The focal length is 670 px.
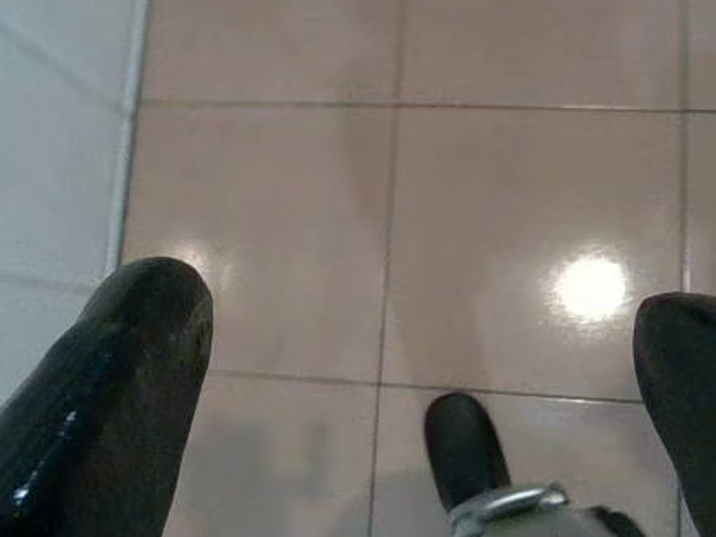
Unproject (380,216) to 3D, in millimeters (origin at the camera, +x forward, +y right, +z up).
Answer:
(678, 24, 53)

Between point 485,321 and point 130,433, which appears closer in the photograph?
point 130,433

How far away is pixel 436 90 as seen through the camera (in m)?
0.687

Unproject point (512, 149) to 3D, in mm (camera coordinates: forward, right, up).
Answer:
(666, 155, 120)

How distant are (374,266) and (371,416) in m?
0.149

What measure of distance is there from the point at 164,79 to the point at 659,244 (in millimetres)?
541

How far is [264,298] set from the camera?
68.2cm

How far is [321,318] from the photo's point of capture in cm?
67.2

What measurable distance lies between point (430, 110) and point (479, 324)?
0.741 feet

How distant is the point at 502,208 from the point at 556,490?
396 mm

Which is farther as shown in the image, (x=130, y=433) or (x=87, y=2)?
(x=87, y=2)

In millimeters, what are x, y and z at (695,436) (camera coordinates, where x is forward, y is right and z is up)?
(84, 43, -22)

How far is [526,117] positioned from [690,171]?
167mm

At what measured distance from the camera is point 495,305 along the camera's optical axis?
2.132 feet

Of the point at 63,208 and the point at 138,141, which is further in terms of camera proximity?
the point at 138,141

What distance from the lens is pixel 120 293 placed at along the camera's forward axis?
86 mm

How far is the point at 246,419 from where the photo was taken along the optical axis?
26.74 inches

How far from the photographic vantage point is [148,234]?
70.8 cm

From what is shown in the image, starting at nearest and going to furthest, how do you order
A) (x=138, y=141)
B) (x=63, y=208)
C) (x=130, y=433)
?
(x=130, y=433), (x=63, y=208), (x=138, y=141)

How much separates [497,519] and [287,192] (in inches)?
18.48

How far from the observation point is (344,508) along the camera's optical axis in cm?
65.5

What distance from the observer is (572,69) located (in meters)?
0.666

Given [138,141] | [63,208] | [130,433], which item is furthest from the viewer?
[138,141]
